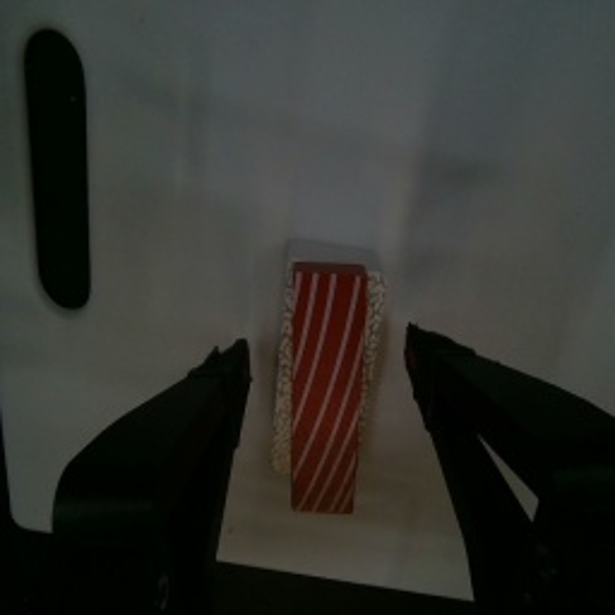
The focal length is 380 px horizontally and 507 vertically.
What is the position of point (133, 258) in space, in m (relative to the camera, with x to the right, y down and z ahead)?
(-0.078, -0.017, 0.169)

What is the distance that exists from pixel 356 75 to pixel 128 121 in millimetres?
93

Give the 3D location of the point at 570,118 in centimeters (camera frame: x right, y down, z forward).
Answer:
(10.1, -5.5, 14.4)

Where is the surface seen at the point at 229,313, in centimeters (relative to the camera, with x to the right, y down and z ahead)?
(-3.6, 0.2, 17.4)

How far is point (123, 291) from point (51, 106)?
6.3 centimetres

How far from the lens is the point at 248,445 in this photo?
0.637 feet

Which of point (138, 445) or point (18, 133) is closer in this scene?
point (138, 445)

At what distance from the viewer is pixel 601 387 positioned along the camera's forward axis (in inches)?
6.87

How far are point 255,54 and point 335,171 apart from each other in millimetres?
45

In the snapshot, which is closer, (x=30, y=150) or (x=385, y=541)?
(x=30, y=150)

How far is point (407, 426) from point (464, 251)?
0.069 metres

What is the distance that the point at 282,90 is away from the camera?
14.7 cm

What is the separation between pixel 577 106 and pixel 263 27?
122 millimetres

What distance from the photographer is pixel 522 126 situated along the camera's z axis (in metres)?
0.145

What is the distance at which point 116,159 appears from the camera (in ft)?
0.517

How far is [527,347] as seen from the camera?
0.559ft

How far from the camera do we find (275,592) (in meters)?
0.226

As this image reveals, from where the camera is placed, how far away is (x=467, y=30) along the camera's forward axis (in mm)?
138

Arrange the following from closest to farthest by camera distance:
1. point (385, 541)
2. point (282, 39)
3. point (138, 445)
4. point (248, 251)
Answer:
point (138, 445) < point (282, 39) < point (248, 251) < point (385, 541)

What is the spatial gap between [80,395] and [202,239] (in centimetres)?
9.4

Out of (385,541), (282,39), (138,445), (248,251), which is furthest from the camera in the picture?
(385,541)

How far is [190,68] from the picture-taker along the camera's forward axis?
146 mm
